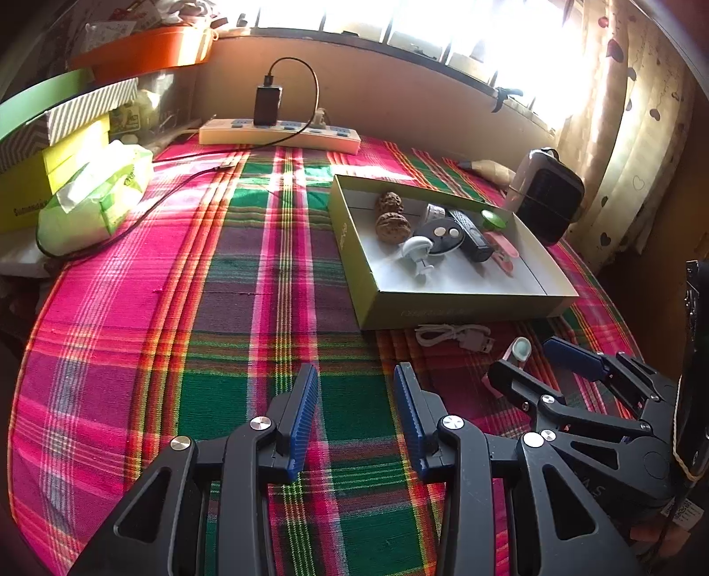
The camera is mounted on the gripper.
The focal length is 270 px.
Prompt: Depth to the surface at (337, 66), please. In centimeters, please. Number only.
Response: 40.6

Prompt: Depth to the surface at (395, 247), please. In centimeters, please. Number only.
Response: 23.2

Prompt: Depth to the surface at (336, 516), please. In centimeters, please. Number only.
Response: 9.6

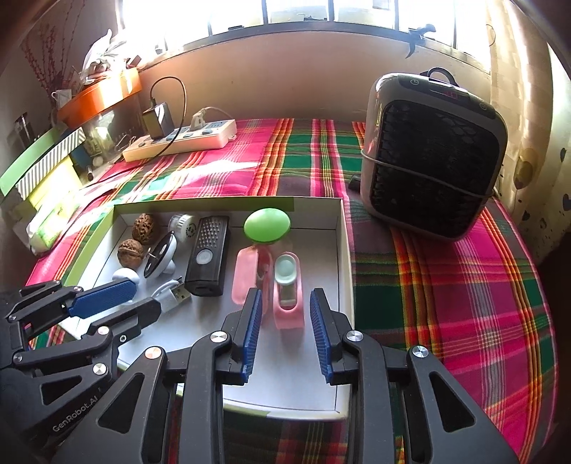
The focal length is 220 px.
Prompt: Depth to the surface at (159, 152), please. In centimeters, please. Number only.
Response: 33.9

Prompt: Depth to the surface at (431, 307), please. In centimeters, please. Number only.
Response: 13.1

Prompt: Depth to the surface at (266, 212), please. In centimeters, please. Number only.
Response: 16.0

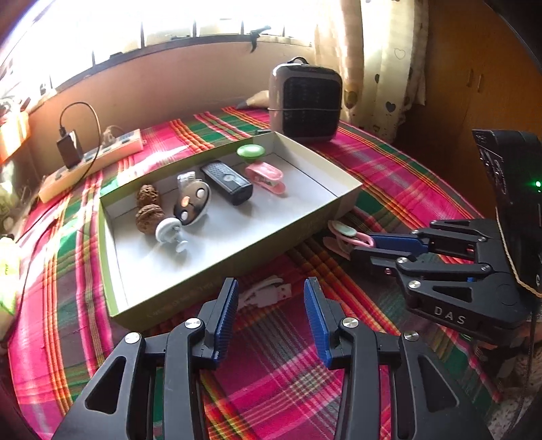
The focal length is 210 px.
Prompt: Depth to the surface at (413, 112), please. In centimeters, please. Number only.
Response: 70.2

Prompt: Depth to the surface at (166, 102), please. In centimeters, please. Number only.
Response: 42.3

Prompt: Depth to the surface at (267, 194), please. In centimeters, please. Number only.
Response: 22.4

